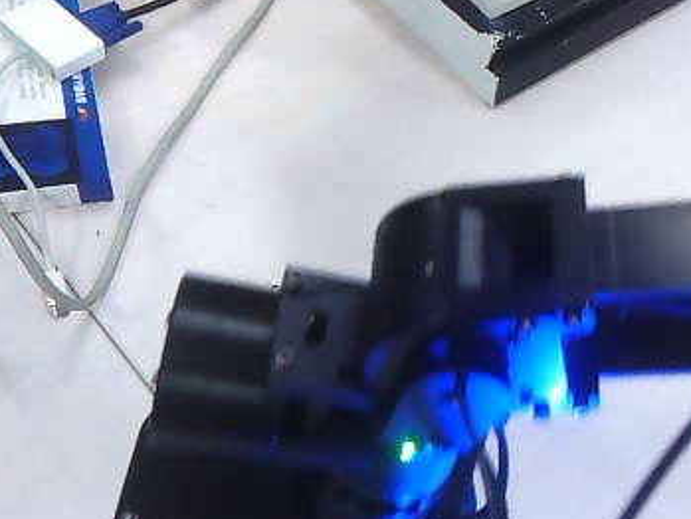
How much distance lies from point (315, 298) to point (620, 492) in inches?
12.03

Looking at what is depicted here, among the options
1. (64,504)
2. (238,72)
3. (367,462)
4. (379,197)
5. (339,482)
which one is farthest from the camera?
(238,72)

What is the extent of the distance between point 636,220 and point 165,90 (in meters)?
0.47

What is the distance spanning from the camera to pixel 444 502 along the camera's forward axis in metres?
0.34

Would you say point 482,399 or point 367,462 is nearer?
point 482,399

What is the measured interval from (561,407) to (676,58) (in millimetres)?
560

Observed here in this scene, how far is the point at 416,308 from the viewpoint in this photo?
0.26 metres

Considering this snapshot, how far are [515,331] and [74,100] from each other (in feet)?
1.49

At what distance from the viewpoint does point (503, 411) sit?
0.25m

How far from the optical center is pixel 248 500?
0.36 meters

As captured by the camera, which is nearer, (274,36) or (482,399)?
(482,399)

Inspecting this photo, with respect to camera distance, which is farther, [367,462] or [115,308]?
[115,308]

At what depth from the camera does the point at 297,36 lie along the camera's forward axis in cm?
70.3

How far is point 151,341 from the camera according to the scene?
0.55m

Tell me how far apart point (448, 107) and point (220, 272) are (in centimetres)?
22.1

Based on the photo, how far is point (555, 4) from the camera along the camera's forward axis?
2.213 feet

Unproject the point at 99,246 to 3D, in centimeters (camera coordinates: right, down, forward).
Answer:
(-15.4, -0.8, 58.2)

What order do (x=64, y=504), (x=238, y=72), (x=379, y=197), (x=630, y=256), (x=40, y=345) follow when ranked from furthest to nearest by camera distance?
(x=238, y=72) → (x=379, y=197) → (x=40, y=345) → (x=64, y=504) → (x=630, y=256)

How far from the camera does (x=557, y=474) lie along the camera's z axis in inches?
20.50

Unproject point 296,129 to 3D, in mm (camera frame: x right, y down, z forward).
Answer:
(-35, -93, 650)

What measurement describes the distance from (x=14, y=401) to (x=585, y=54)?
0.49 meters

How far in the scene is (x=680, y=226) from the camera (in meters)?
0.25

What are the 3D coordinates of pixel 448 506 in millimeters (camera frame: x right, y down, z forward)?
(40, 96, 347)
